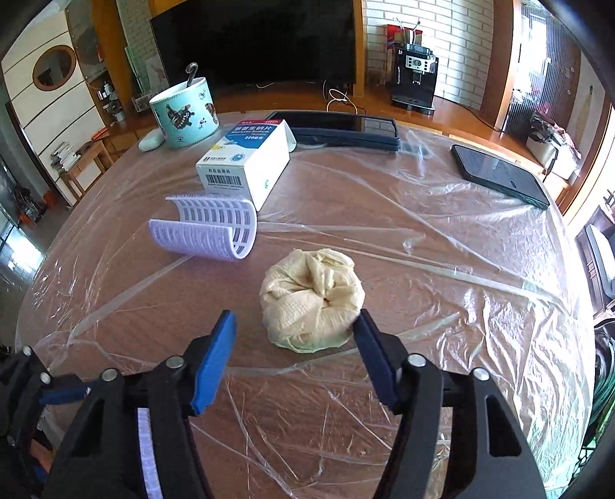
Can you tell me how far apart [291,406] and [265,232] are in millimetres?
117

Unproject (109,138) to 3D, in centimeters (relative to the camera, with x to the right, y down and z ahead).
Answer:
(-176.0, -113.2, 149.0)

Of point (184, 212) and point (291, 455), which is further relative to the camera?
point (184, 212)

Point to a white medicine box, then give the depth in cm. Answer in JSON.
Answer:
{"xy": [246, 165], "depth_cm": 14.9}

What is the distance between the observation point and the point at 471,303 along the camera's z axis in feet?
0.398

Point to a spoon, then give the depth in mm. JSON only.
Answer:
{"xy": [191, 69], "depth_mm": 183}

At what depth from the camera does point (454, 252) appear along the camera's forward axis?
14.3 cm

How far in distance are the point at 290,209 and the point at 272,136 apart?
62mm

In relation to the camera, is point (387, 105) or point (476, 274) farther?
point (387, 105)

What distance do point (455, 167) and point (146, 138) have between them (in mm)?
430

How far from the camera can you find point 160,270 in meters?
0.161

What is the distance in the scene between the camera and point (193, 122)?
249 millimetres

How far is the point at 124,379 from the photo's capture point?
62 mm

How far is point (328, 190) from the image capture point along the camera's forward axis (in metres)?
0.187

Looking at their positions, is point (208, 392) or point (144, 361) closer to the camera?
point (208, 392)

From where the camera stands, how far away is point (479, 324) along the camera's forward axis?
11.2 cm

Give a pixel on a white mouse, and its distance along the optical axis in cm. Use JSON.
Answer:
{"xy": [152, 139], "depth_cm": 28.6}

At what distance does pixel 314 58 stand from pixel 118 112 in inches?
80.64

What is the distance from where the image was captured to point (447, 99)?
105.2 cm

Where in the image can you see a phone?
[500,175]

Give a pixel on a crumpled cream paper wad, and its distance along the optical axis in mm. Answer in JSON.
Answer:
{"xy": [311, 299], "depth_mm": 112}

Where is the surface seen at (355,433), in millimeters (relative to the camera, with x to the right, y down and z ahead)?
(30, 89, 93)
